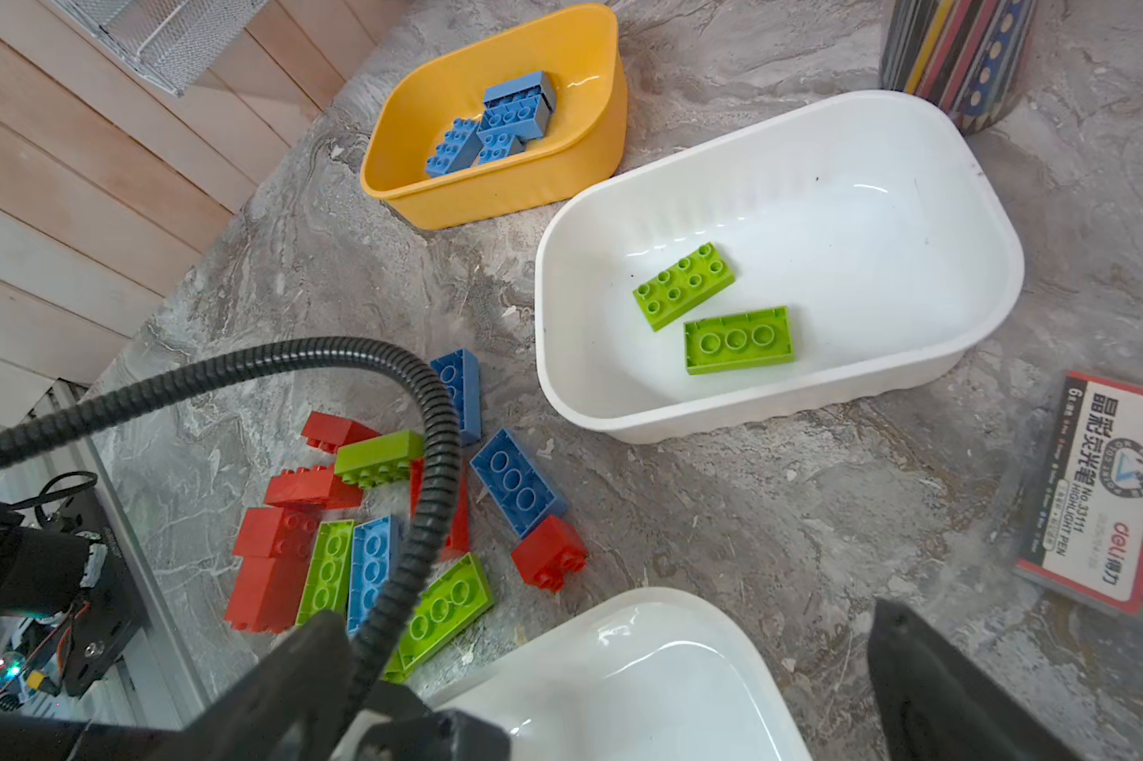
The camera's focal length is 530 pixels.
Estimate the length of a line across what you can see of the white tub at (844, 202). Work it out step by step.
Actual size ≈ 24.7 cm
Edges: (536, 315), (1004, 213)
Size in pixels = √((1004 − 536)² + (315 − 213)²) = 479 px
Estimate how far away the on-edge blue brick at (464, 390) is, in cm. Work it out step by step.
Actual size ≈ 6.1 cm
Edges: (450, 354), (480, 428)
Size in pixels = √((480 − 450)² + (428 − 354)²) = 80 px
Distance = focal length × actual size ÷ size in pixels = 530 × 6.1 ÷ 80 = 40.4 cm
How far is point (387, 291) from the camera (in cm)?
49.3
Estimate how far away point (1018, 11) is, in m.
0.28
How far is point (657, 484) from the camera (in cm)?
31.9
